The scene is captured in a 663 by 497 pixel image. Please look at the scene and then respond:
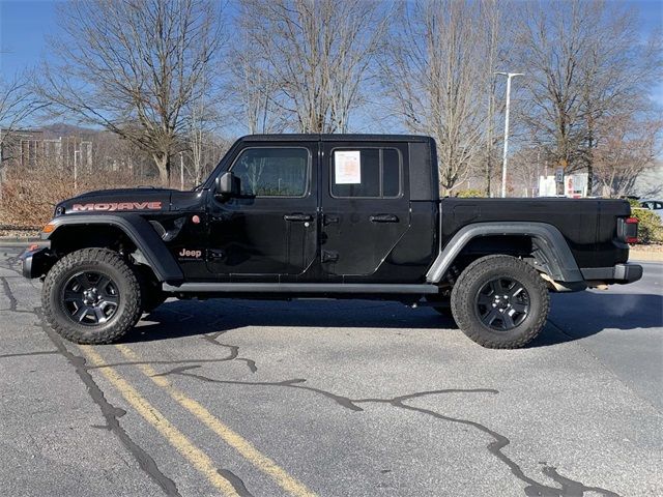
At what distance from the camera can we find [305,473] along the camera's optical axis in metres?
3.33

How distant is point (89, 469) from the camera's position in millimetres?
3301

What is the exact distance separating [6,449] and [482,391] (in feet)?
10.6

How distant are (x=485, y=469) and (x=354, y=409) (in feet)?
3.65

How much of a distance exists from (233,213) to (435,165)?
2032 mm

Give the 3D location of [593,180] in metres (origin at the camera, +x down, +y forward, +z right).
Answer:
(-4.30, 39.44, 16.59)

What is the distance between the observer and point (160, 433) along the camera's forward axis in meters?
3.78

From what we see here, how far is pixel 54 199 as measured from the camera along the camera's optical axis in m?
19.3

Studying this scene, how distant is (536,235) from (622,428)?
2212 mm

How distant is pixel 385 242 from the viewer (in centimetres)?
595

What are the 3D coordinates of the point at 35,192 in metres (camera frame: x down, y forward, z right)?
(-1.74, 19.11, -9.09)

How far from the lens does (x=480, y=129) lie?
21.0 meters

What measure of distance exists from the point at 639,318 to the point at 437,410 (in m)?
4.63

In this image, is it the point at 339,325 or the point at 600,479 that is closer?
the point at 600,479

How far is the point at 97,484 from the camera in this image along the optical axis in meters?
3.16

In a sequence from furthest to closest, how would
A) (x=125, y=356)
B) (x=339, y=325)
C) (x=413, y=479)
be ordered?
(x=339, y=325)
(x=125, y=356)
(x=413, y=479)

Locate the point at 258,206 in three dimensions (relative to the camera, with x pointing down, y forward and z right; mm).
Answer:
(-400, 5922, -696)

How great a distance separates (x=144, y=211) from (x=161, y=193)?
0.87ft

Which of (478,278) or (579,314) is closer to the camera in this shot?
(478,278)

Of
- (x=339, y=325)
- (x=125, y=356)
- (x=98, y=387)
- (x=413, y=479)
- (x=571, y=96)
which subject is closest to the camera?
(x=413, y=479)

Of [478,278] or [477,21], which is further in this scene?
[477,21]

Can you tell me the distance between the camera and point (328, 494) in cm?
311

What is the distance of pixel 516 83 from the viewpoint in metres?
26.0
